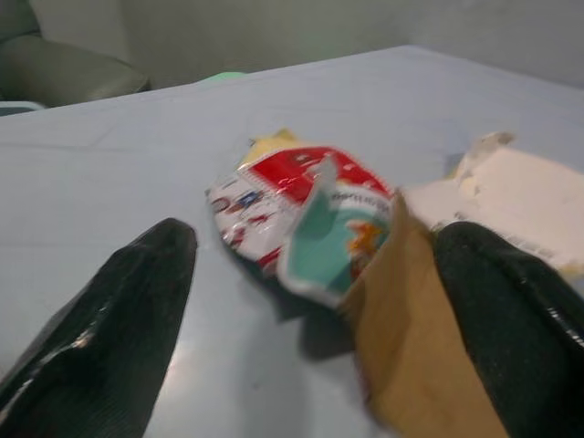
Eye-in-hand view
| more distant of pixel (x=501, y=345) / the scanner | Not in frame |
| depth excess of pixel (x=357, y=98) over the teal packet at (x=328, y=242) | 0.249 metres |
